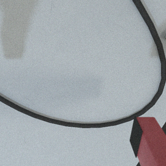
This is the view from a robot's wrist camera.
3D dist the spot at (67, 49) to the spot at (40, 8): 4.0 cm
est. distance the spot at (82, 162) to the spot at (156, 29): 18.1 cm
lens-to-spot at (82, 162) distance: 24.2 cm
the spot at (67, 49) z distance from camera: 16.5 cm
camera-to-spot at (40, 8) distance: 14.6 cm
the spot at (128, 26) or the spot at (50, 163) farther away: the spot at (50, 163)
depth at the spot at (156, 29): 16.2 cm
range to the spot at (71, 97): 19.1 cm
